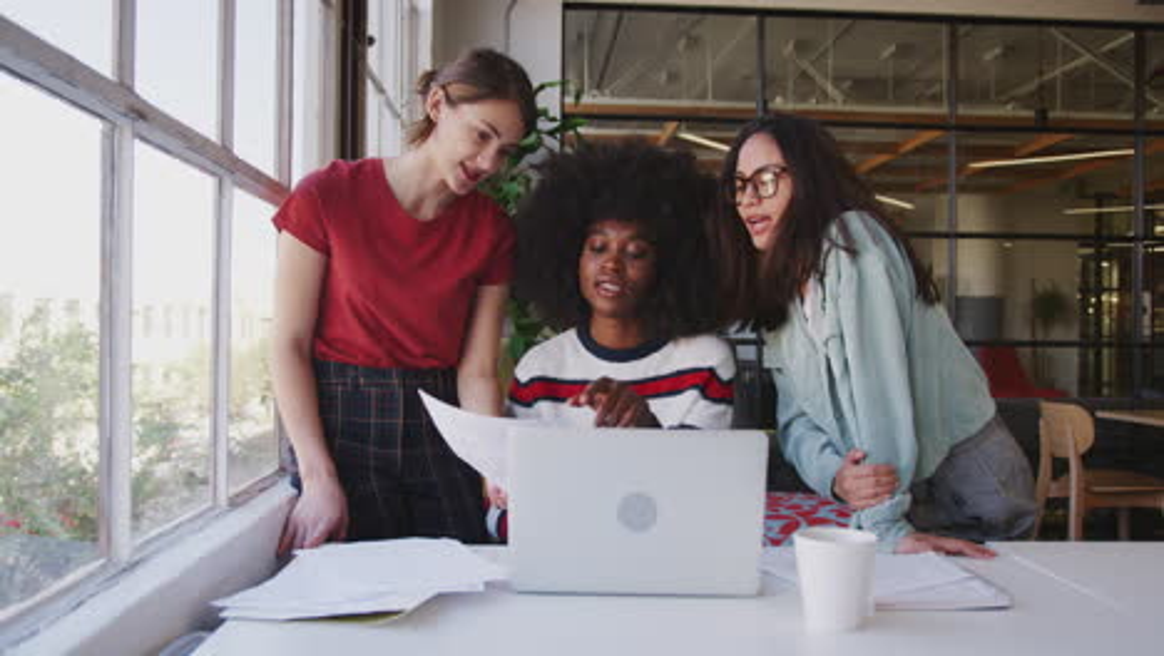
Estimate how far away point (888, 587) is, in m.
1.14
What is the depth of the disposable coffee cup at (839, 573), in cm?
98.0
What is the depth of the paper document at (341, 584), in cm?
108.3
